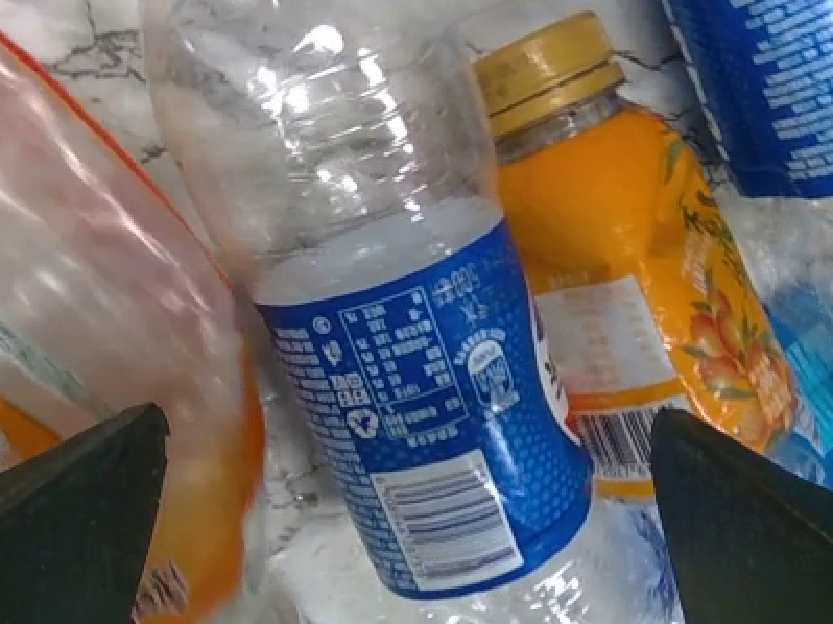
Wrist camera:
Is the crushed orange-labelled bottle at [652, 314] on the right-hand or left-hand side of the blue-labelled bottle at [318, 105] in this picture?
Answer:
right
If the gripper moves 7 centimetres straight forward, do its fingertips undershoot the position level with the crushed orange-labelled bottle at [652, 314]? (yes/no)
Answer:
no
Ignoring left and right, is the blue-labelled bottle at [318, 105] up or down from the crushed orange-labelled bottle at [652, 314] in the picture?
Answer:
up
